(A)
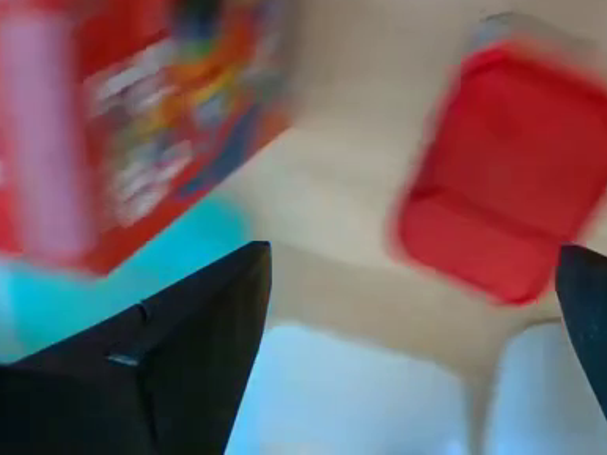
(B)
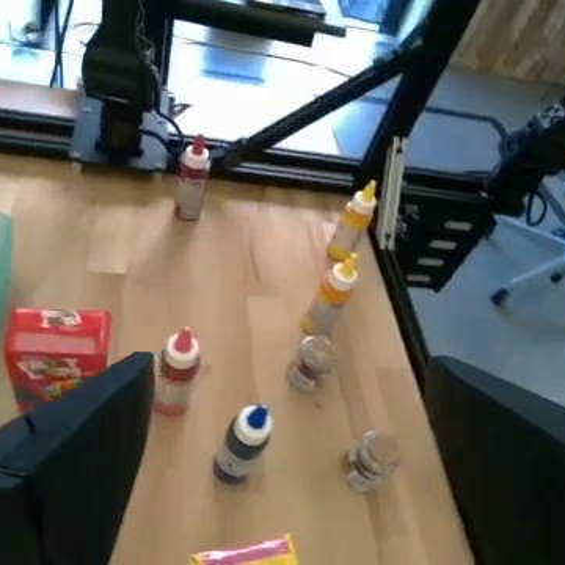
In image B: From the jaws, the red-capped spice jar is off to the left as seen in the photo.
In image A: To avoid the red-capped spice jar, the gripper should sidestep left.
